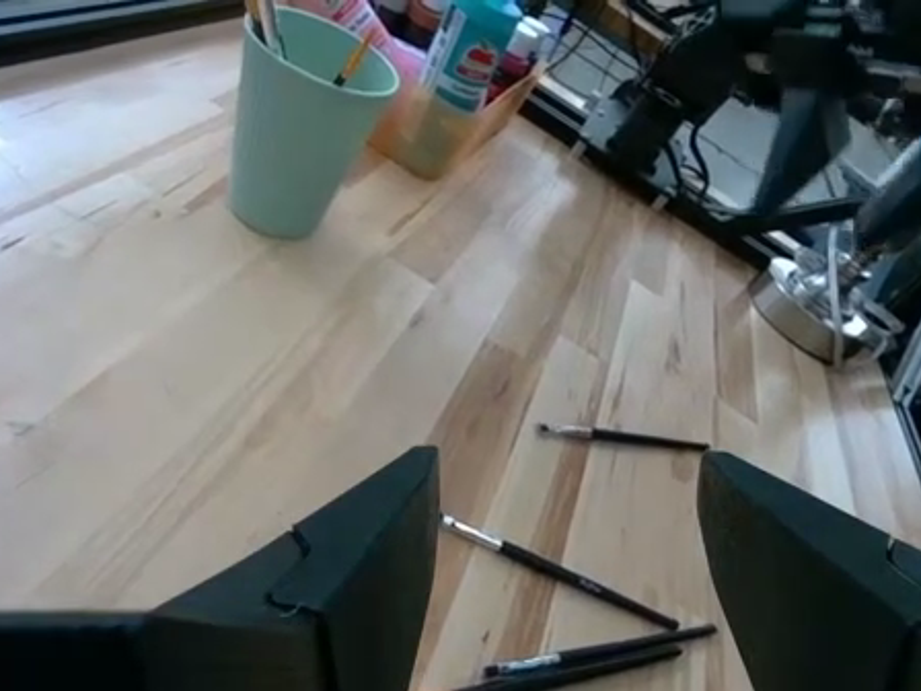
How far in front of the end effector tip, along its axis, is the light green cup? -> 263 millimetres
How far across, left or right, is the light green cup from the jaws? -> 117 millimetres to the left
